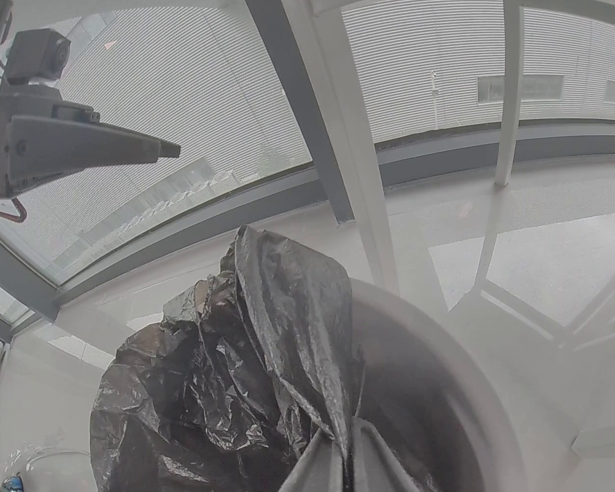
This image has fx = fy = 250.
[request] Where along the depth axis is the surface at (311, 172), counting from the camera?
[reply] ~564 mm
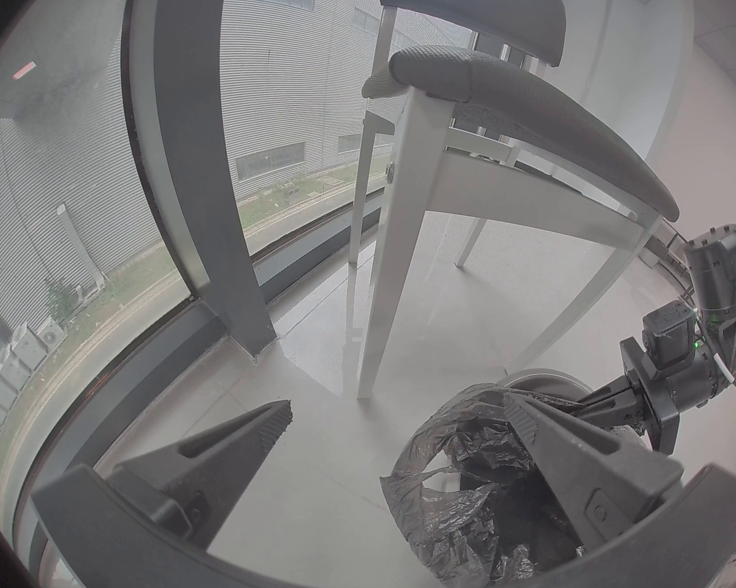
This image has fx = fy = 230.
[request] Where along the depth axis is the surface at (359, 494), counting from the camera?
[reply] ~291 mm
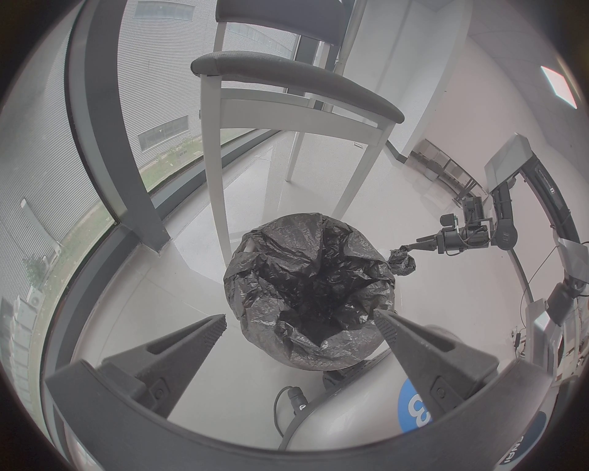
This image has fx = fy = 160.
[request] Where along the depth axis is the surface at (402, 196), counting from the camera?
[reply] ~1029 mm
